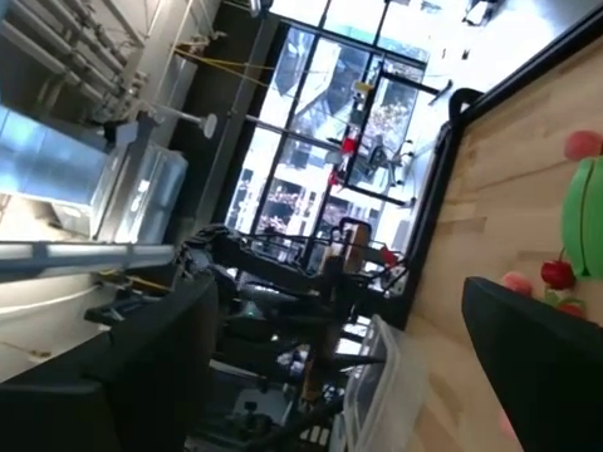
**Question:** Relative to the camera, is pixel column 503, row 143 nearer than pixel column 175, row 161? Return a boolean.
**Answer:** true

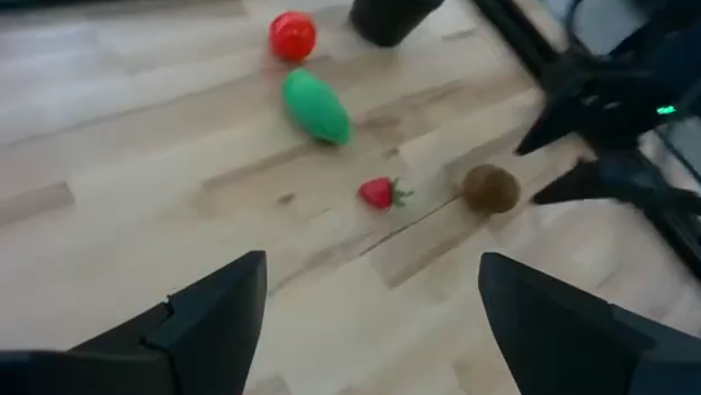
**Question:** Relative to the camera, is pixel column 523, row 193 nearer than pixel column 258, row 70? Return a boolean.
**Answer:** false

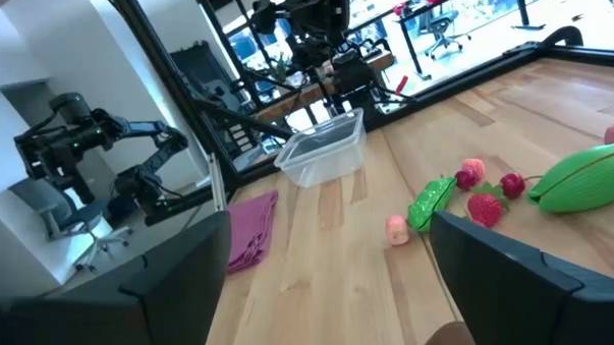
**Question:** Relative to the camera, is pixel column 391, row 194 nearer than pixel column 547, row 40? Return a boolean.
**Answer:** true

